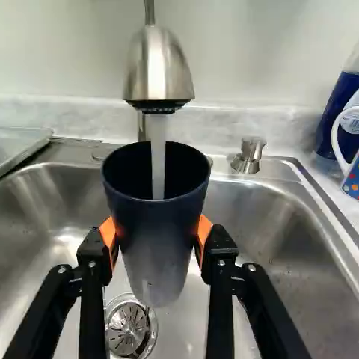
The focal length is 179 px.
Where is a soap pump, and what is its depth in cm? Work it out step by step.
Pixel: (249, 156)
Endpoints: (243, 173), (252, 137)
Apparent size = √((252 − 243)² + (173 − 137)²) = 37 px
True size ≈ 6.9 cm
Distance = focal length × true size ÷ apparent size = 179 × 6.9 ÷ 37 = 33.4 cm
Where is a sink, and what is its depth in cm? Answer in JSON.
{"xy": [21, 223], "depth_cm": 37.3}
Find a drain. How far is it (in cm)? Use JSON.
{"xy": [127, 329], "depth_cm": 33.9}
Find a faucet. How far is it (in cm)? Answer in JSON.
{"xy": [160, 67], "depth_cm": 11.6}
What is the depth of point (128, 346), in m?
0.318
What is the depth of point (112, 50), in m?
0.367
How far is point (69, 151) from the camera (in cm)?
41.5
